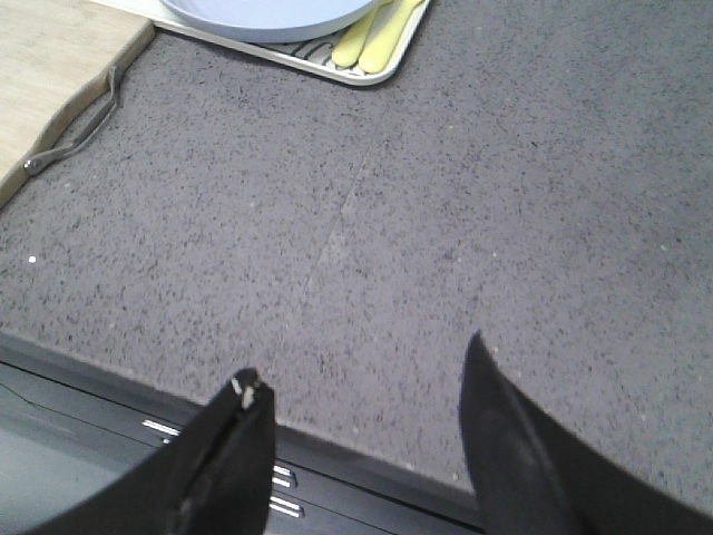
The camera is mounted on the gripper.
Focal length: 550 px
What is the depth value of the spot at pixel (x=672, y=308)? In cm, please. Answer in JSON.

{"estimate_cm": 36.7}

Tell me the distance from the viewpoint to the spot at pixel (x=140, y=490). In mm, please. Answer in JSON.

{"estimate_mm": 71}

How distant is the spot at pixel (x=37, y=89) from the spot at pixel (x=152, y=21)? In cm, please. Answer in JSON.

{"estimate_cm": 11.3}

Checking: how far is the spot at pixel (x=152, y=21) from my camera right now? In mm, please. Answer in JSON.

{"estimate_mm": 475}

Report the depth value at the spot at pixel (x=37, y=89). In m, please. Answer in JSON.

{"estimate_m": 0.425}

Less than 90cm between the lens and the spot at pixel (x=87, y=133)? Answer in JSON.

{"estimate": true}

